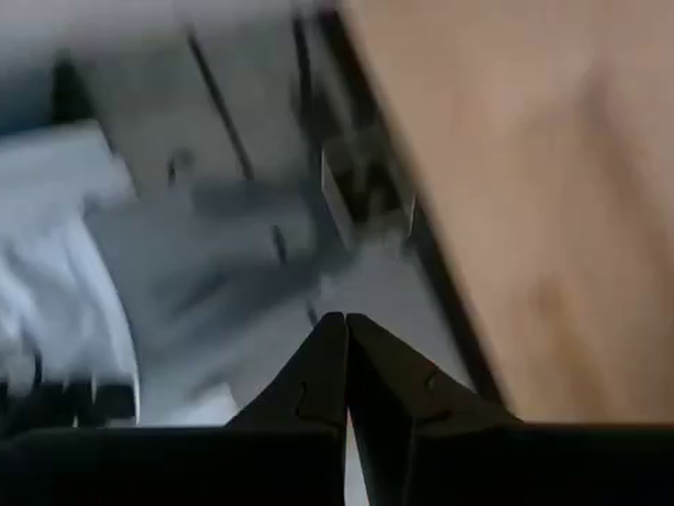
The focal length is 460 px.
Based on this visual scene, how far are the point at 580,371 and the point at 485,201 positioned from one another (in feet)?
0.268

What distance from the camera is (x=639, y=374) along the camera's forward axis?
180 millimetres

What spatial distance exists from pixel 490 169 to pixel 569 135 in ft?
0.109

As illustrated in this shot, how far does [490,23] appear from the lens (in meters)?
0.175

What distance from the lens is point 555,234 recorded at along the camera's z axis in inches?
7.30

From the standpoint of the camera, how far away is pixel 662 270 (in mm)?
163

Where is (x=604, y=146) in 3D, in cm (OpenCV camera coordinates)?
(9.2, -3.6, 16.2)

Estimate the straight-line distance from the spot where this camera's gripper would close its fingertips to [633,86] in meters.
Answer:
0.123

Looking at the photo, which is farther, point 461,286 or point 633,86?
point 461,286

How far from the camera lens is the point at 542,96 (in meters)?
0.171

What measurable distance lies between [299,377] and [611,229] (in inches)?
5.79

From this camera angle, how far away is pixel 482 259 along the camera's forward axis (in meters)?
0.213

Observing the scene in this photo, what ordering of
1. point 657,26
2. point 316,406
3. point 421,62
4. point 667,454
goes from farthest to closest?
1. point 421,62
2. point 657,26
3. point 316,406
4. point 667,454

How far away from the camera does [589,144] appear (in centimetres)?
16.5

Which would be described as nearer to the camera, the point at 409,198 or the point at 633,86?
the point at 633,86

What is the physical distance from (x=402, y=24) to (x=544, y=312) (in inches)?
5.49

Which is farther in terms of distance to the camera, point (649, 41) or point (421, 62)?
point (421, 62)

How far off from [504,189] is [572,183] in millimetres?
26

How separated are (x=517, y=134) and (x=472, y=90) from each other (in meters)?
0.026

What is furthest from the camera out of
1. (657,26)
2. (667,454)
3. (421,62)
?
(421,62)

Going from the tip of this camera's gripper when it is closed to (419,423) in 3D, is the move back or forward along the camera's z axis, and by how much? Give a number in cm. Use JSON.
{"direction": "back", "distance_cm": 5.0}

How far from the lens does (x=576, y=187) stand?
0.569 feet

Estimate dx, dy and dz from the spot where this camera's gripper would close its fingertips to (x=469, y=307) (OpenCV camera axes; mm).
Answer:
(62, 8, 117)

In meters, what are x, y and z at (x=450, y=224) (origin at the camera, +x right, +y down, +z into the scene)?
(0.053, -0.014, 0.220)

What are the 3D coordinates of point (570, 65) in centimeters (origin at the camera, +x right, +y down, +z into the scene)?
(8.0, -6.4, 16.1)

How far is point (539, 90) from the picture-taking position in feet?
0.560
